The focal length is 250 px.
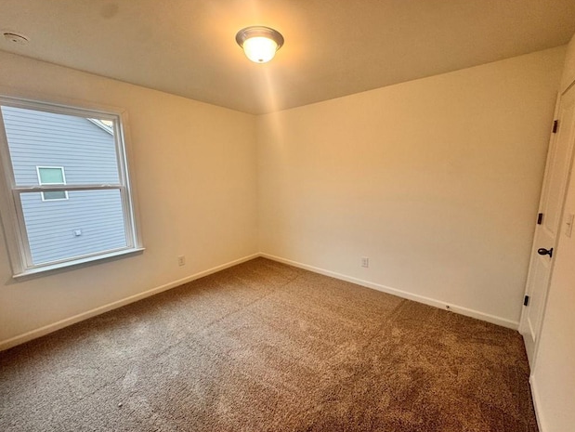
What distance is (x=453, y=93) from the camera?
2.29 metres

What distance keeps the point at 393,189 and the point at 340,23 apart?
1755 millimetres

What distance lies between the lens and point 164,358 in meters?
1.96

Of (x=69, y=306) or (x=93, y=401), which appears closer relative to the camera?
(x=93, y=401)

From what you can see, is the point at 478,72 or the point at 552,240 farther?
the point at 478,72

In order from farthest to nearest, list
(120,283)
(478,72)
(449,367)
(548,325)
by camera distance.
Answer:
(120,283)
(478,72)
(449,367)
(548,325)

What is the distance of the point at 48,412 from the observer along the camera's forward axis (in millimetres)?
1514

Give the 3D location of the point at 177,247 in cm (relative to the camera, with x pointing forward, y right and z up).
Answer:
(322, -141, -41)

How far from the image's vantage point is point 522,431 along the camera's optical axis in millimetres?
1352

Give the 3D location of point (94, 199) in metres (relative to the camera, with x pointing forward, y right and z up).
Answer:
(2.52, -1.94, 0.17)

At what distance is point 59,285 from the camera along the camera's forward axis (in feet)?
7.61

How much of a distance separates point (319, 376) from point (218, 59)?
2.58m

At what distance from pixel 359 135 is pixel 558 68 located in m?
1.62

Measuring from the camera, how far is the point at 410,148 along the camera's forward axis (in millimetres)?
2617

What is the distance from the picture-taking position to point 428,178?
255 cm

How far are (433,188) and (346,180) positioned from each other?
1.00 m

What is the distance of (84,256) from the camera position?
2.48 meters

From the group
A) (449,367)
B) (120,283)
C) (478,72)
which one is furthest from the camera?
(120,283)

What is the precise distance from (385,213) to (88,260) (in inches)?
124

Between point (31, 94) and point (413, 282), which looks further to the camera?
point (413, 282)

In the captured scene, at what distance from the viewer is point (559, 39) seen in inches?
68.8

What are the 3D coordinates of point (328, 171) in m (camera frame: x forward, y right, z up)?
(3.30, 0.55, 0.59)

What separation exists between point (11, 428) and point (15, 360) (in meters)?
0.77
